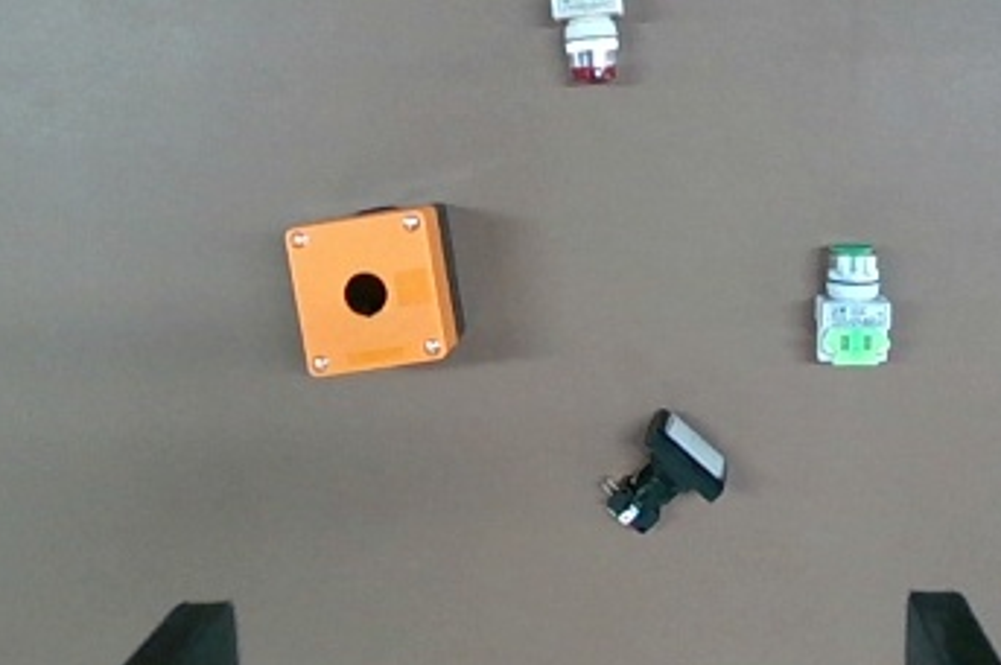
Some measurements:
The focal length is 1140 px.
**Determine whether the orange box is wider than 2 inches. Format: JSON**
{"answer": true}

